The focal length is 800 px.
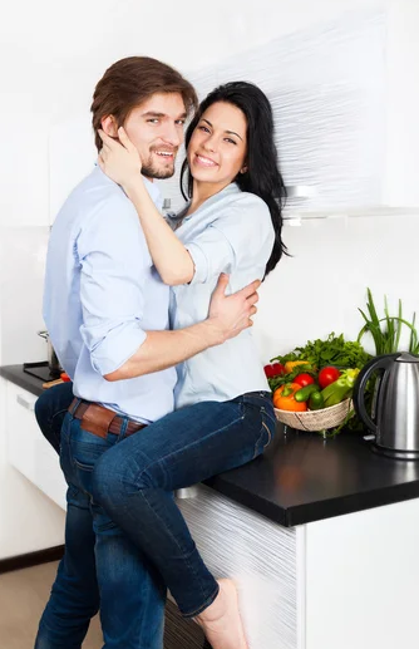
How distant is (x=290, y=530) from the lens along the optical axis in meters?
1.57

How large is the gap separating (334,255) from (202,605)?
45.5 inches

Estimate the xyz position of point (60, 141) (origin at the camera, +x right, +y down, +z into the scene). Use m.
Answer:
(-0.58, -0.72, 3.11)

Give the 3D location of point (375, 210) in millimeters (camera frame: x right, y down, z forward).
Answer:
(396, -272, 1899)

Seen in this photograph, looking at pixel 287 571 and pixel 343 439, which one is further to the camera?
pixel 343 439

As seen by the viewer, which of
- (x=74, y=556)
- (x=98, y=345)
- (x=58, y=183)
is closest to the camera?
(x=98, y=345)

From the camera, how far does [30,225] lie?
328cm

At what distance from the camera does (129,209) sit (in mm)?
1541

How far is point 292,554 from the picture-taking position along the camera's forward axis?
157 cm

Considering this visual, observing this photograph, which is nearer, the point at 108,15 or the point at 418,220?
the point at 418,220

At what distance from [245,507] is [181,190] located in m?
0.86

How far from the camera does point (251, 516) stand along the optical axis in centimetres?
169

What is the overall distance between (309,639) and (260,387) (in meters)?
0.53

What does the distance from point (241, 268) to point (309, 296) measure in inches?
32.2

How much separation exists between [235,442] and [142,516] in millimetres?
259

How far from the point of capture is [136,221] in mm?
1544

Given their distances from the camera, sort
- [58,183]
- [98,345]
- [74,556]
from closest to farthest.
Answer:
[98,345] → [74,556] → [58,183]

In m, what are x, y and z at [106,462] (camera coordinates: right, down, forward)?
(-0.20, 0.27, 1.57)

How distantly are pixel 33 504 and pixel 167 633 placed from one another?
53.1 inches

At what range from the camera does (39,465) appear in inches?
119

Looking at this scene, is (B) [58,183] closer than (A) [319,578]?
No

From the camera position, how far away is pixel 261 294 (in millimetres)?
2721

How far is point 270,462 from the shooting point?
5.96ft
